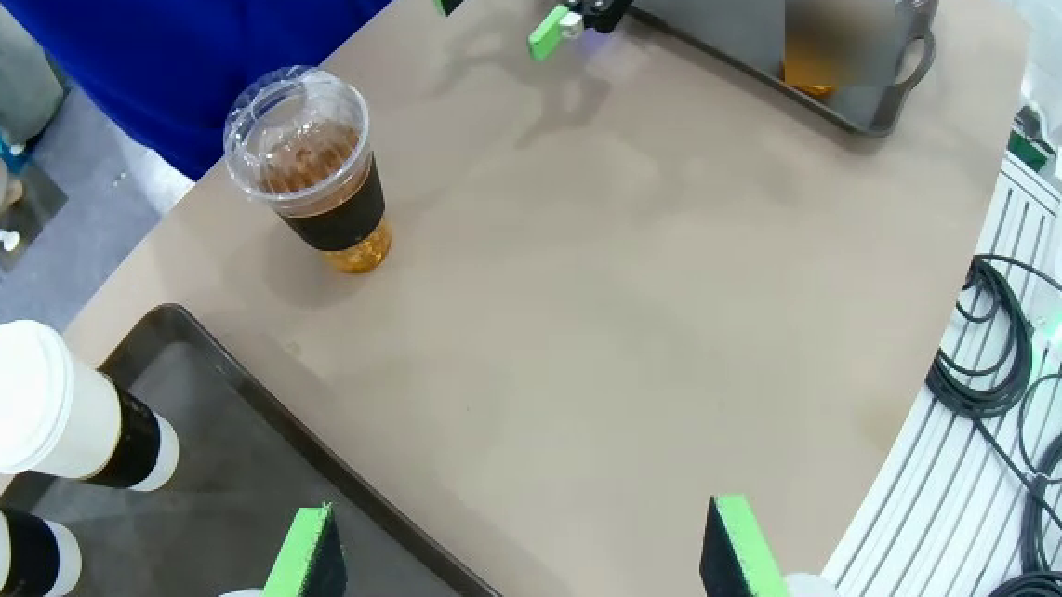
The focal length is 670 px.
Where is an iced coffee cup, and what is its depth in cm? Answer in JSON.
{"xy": [296, 127], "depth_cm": 37.8}
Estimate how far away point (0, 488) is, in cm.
46.6
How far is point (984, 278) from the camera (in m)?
0.62
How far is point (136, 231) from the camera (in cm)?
157.7
